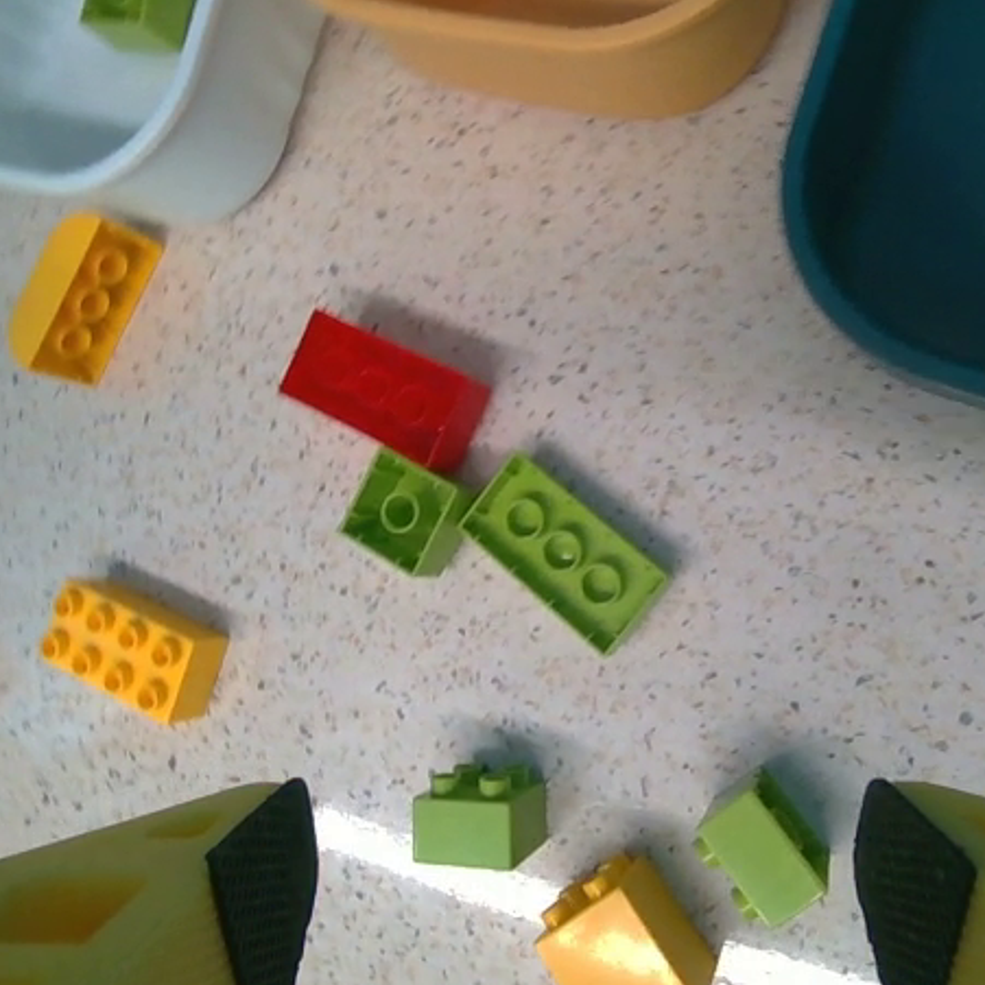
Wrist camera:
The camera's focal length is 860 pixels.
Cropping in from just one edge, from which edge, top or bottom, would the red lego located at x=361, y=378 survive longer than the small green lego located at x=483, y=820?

bottom

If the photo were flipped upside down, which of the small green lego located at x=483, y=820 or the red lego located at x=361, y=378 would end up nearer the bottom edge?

the red lego

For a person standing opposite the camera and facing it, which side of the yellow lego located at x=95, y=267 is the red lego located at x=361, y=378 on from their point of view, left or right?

left

